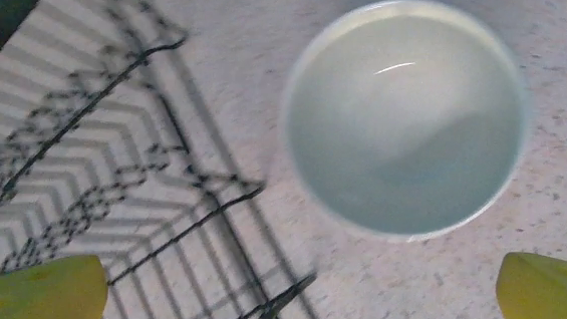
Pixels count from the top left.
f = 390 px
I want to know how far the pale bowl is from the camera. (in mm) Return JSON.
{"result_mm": 269}
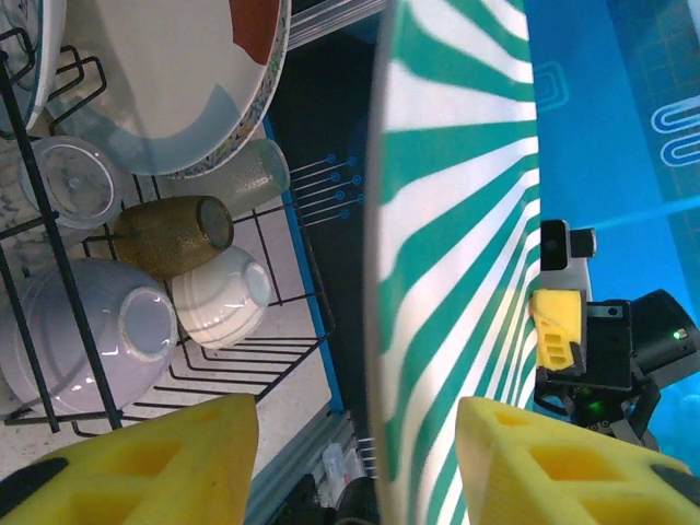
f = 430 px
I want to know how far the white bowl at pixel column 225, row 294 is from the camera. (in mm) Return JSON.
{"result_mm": 409}
